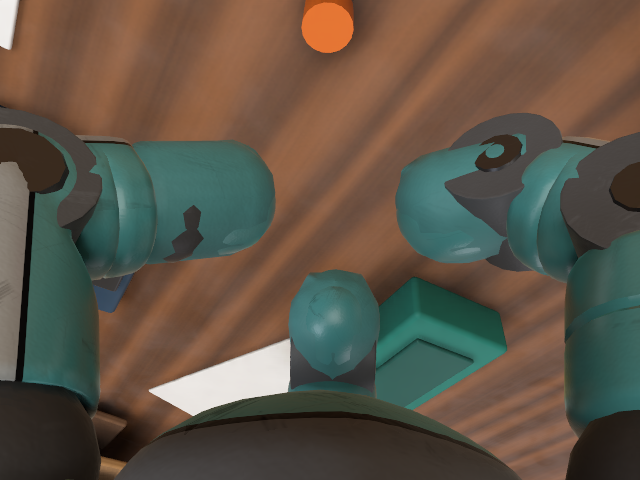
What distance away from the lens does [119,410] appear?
21.39 inches

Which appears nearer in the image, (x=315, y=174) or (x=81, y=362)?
(x=81, y=362)

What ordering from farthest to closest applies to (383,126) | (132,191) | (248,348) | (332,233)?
1. (248,348)
2. (332,233)
3. (383,126)
4. (132,191)

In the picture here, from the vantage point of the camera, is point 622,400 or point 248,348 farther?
point 248,348

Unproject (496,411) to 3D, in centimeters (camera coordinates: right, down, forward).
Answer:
(16.7, 16.2, 51.0)

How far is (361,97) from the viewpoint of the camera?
0.272 metres

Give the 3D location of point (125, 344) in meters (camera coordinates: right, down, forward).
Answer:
(-0.163, 0.087, 0.452)

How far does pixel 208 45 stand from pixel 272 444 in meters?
0.252

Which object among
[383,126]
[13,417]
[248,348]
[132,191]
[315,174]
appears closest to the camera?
[13,417]

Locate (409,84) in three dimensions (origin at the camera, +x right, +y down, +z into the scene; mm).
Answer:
(44, -76, 266)

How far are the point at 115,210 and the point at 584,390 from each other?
6.8 cm

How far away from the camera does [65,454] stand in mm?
58

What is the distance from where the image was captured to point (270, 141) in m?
0.294

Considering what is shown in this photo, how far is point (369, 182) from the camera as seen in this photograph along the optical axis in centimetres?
31.2

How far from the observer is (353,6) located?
0.784ft

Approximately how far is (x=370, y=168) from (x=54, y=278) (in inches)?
9.82

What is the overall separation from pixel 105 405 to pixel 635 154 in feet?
1.823

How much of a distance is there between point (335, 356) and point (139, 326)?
13.40 inches

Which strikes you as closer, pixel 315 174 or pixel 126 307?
pixel 315 174

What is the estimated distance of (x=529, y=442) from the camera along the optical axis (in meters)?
0.556

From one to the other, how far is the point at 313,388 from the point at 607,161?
0.275ft

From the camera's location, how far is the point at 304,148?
0.297 meters

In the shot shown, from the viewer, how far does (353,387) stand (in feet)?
0.436
